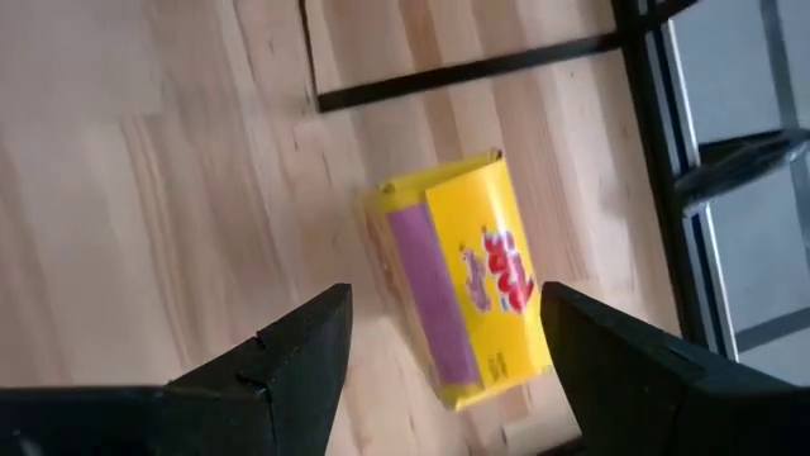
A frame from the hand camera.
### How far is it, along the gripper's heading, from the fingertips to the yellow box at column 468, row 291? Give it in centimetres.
Estimated 0.8 cm.

